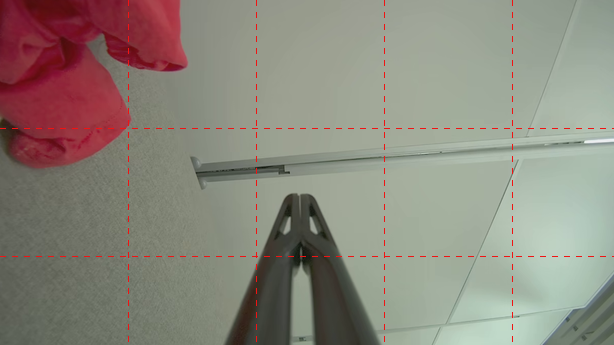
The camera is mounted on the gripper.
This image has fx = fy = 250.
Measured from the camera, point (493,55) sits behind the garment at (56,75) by 0.539 m.
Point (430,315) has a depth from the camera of 1.247 m.
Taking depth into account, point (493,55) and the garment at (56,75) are 0.868 m apart.
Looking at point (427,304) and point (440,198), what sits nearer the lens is point (440,198).
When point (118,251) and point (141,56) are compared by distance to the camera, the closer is point (141,56).
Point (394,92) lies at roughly 0.691 m from the camera.
